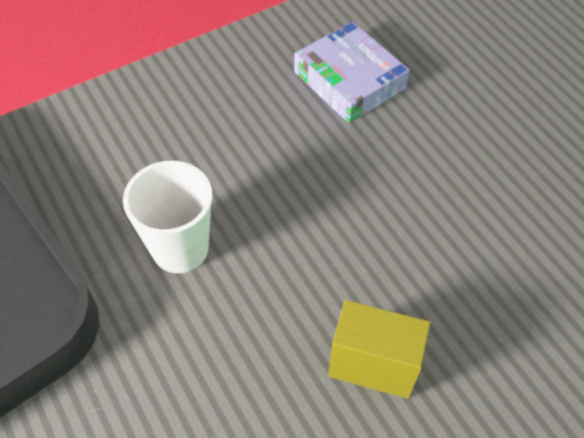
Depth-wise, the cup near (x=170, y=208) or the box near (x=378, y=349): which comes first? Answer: The box.
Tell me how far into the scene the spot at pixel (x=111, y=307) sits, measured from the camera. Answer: 608 mm.
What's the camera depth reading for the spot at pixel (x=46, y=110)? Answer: 725 mm.
